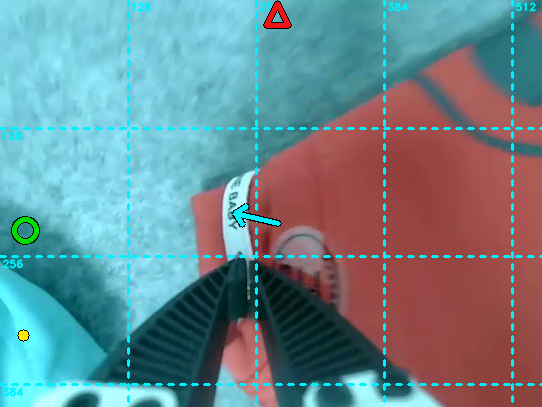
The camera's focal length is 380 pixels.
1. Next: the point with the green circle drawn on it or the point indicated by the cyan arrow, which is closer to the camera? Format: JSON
{"value": "point indicated by the cyan arrow"}
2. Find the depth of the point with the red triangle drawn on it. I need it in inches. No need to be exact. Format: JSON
{"value_in": 5}
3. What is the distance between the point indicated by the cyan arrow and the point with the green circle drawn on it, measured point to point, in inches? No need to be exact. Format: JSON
{"value_in": 4}
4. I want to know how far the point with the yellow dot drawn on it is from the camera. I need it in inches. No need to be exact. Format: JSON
{"value_in": 5}
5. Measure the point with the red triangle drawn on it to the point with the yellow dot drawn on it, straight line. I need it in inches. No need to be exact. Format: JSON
{"value_in": 6}
